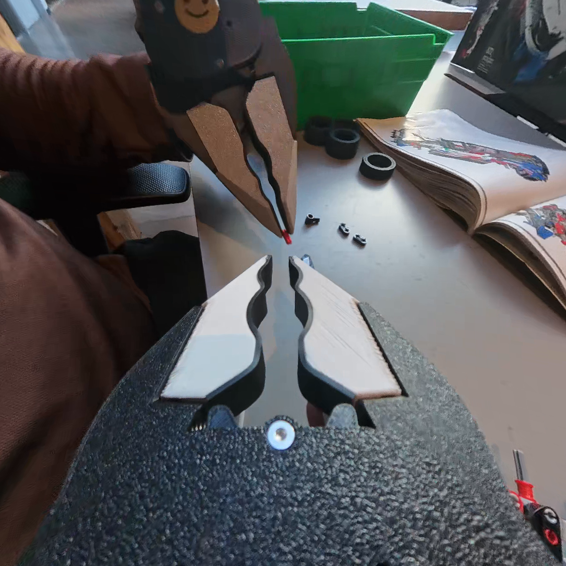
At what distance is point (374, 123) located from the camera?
0.366 meters

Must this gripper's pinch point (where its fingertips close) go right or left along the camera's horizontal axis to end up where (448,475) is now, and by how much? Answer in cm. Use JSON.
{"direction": "right", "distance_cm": 3.2}

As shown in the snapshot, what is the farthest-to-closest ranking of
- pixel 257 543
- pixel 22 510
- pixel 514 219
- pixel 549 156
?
pixel 549 156 > pixel 514 219 > pixel 22 510 > pixel 257 543

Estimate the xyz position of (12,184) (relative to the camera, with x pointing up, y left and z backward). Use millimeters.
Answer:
(113, 310, -272)

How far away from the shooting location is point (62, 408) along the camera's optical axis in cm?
14.7

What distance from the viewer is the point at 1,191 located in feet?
0.877

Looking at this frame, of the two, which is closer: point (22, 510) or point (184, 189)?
point (22, 510)

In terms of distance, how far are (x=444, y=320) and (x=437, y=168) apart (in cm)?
18.1

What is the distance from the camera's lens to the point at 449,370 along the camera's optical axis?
0.178 metres

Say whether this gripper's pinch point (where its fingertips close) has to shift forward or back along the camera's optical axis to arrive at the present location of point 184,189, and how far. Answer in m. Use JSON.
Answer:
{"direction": "forward", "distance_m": 0.167}

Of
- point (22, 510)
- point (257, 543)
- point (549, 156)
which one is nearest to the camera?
point (257, 543)

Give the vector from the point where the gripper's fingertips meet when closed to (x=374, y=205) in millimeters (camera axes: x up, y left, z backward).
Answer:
(76, -108, -126)

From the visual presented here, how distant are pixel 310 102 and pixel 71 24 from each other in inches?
188.22

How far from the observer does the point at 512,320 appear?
0.668ft

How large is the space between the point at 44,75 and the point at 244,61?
0.213 meters

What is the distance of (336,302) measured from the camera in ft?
0.323

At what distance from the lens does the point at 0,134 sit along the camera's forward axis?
22.9cm

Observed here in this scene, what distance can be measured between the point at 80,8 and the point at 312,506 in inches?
226.02

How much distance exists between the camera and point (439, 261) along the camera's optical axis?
0.236 metres

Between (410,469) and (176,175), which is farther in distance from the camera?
(176,175)

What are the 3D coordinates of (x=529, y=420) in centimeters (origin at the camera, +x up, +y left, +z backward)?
(-9.4, -16.8, -16.2)

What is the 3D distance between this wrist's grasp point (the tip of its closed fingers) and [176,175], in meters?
0.266

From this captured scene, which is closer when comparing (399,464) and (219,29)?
(399,464)

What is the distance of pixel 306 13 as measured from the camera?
1.324 ft

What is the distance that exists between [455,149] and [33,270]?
0.462 m

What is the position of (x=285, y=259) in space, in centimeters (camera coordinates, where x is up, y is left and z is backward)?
(2.3, -0.2, -22.8)

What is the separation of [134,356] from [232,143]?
195 mm
